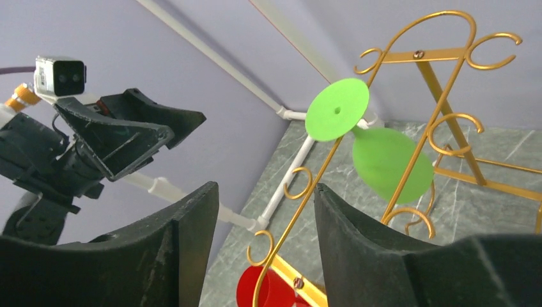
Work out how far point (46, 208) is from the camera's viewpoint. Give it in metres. 0.337 metres
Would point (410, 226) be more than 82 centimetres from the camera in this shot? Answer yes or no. no
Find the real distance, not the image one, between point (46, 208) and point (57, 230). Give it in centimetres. 3.5 centimetres
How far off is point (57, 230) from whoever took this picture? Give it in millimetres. 351 millimetres
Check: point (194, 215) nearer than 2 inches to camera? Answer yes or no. no
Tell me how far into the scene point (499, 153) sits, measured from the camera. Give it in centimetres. 47.1 centimetres
